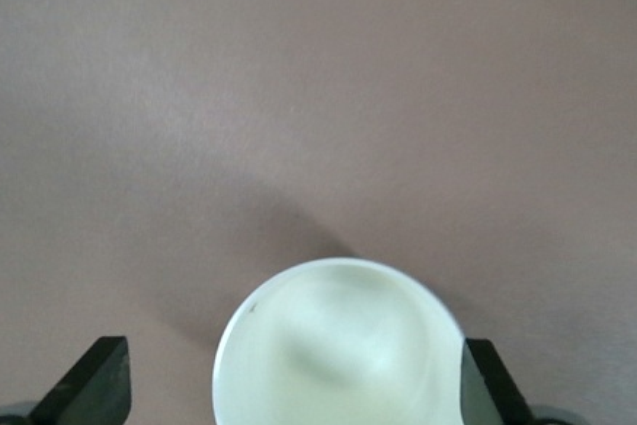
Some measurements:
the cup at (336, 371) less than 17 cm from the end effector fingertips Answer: yes
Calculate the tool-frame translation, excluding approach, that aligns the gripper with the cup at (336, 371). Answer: right: 1.3 cm, down: 3.4 cm
